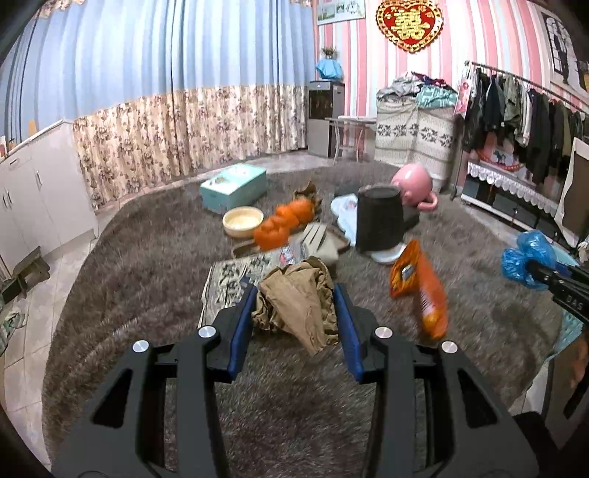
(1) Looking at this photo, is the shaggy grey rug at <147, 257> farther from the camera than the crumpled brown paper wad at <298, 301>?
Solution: yes
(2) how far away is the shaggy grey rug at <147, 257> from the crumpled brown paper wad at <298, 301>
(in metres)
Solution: Around 0.274 m, point to point.
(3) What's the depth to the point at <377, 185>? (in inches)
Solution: Estimated at 11.3 in.
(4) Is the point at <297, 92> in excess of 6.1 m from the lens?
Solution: no
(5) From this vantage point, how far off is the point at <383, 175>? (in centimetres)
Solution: Maybe 51.9 cm.
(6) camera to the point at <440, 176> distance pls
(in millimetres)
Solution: It's roughly 1731 mm from the lens.
